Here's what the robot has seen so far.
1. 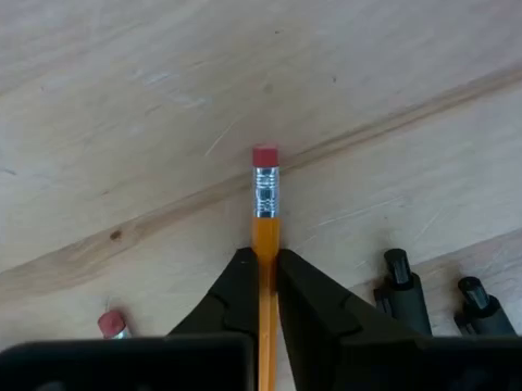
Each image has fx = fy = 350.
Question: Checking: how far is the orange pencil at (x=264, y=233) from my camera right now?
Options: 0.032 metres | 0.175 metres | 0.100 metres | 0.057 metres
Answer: 0.100 metres

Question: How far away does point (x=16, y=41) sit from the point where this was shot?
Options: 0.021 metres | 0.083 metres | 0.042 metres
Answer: 0.083 metres

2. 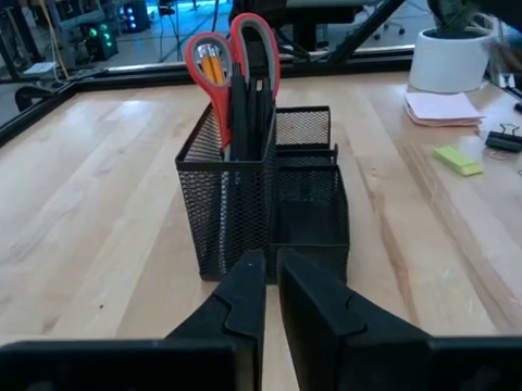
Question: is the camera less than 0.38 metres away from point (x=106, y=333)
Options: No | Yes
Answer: Yes

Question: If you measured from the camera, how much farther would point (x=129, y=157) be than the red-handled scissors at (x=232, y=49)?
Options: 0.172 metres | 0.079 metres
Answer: 0.172 metres

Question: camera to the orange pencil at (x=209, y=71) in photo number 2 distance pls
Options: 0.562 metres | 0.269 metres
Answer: 0.269 metres

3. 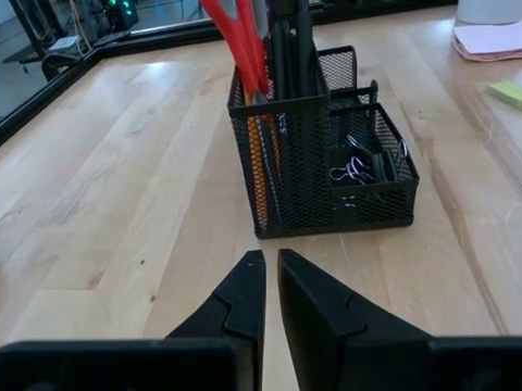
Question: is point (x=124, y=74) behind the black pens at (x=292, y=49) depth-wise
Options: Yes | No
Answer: Yes

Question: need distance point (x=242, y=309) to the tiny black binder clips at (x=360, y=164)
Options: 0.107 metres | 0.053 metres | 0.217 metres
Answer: 0.217 metres

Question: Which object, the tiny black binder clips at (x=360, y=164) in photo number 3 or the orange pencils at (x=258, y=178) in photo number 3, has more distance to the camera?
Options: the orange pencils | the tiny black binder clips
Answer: the tiny black binder clips

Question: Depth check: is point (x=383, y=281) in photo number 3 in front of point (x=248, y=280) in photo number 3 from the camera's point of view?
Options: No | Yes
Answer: No

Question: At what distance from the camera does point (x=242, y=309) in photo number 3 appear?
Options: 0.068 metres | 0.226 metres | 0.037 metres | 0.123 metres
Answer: 0.068 metres

